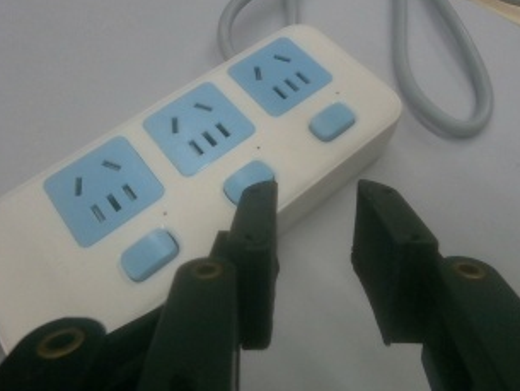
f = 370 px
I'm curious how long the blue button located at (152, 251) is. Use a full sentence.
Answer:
The estimated length of the blue button located at (152, 251) is 1.8 cm.
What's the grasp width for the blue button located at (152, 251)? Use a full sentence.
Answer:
For the blue button located at (152, 251), the width is 1.2 cm.
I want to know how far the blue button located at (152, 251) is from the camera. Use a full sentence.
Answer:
Judging by eye, the blue button located at (152, 251) is 12.4 cm from the camera.
